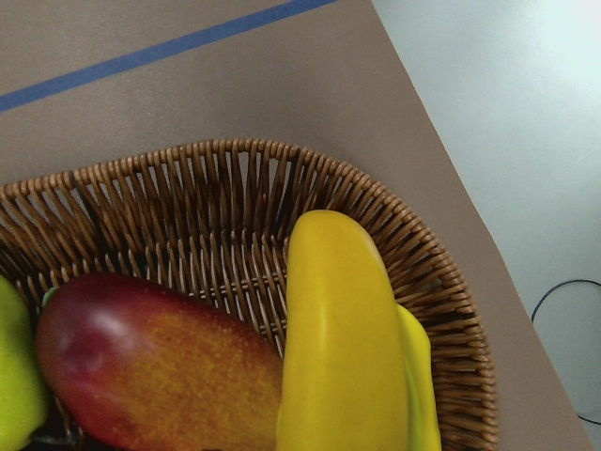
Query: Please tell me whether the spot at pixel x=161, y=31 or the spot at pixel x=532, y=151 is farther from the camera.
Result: spot at pixel x=532, y=151
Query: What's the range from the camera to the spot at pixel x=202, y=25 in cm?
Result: 26.8
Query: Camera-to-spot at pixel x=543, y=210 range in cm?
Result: 115.8
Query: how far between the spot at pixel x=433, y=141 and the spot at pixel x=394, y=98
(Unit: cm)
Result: 3.5
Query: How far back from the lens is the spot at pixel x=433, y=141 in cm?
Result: 25.9
